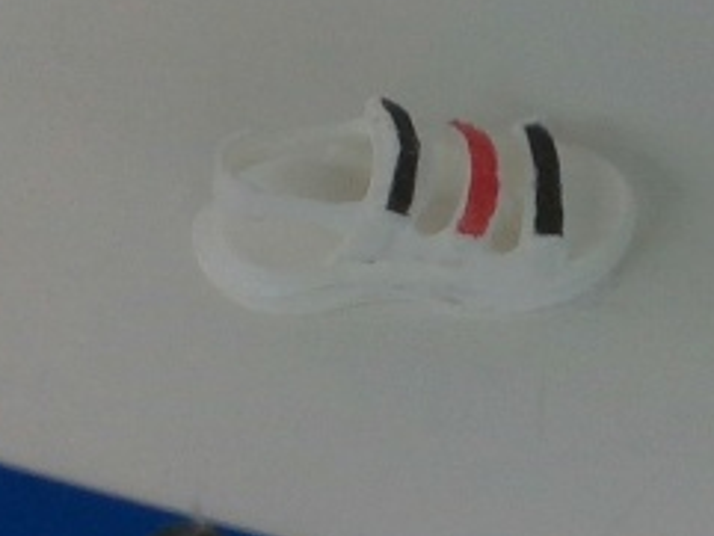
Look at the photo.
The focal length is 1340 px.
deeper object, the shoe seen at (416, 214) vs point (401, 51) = point (401, 51)
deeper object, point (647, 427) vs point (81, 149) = point (81, 149)
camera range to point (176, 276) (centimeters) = 42.7
